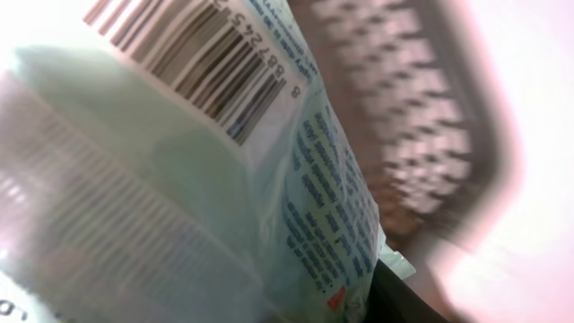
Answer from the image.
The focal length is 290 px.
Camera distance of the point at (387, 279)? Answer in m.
Approximately 0.070 m.

